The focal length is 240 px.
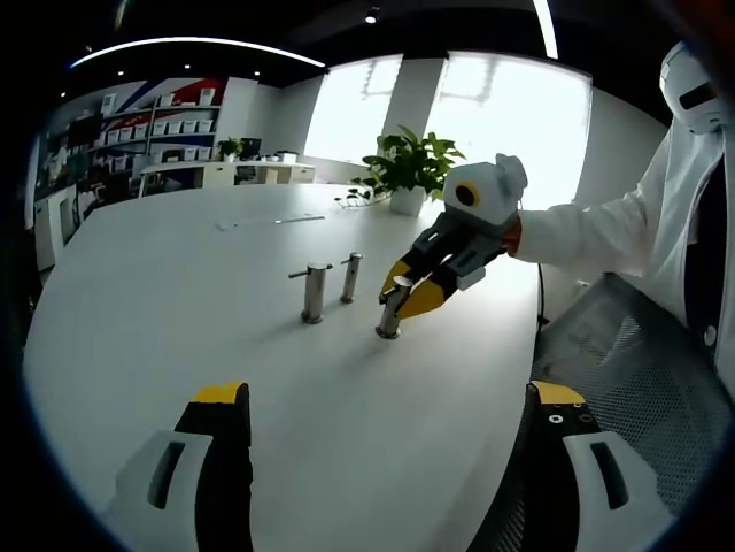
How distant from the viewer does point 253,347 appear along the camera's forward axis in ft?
0.649

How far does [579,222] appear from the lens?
0.789 ft

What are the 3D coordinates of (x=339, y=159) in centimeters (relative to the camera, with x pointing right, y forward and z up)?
(-69.6, 340.1, 189.4)

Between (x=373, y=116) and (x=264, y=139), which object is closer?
(x=373, y=116)

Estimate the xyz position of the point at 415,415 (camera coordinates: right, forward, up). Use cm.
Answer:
(2.6, 17.9, -11.1)

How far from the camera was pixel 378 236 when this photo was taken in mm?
598

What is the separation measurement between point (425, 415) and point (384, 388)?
44mm

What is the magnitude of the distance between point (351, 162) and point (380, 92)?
1167mm

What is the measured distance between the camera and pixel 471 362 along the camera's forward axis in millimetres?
253

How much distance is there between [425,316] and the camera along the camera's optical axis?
1.047 feet

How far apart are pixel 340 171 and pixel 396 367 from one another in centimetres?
366.5

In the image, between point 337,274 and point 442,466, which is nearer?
point 442,466

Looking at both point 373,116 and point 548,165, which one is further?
point 373,116

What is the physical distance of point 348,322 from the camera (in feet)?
0.888

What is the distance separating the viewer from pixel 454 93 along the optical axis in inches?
83.87

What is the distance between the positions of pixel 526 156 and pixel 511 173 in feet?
7.982

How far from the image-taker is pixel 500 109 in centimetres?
189.8

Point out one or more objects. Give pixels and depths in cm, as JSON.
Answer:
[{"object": "potted plant", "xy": [408, 173], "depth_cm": 83.7}]
